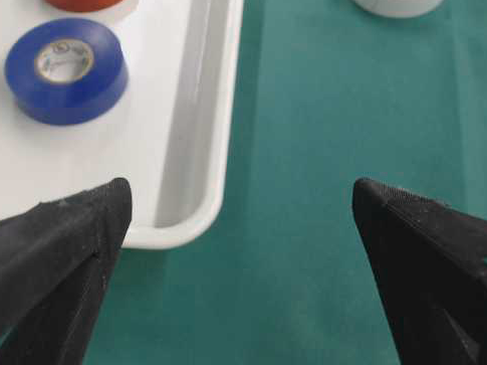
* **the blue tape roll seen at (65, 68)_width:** 7.3 centimeters
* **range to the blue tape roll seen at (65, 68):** 41.9 centimeters
